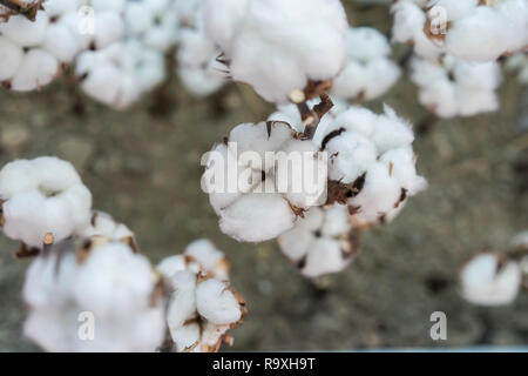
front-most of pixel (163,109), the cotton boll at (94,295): The cotton boll at (94,295).
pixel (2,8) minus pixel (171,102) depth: -31.2 centimetres.
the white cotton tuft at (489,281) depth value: 75.7 centimetres.
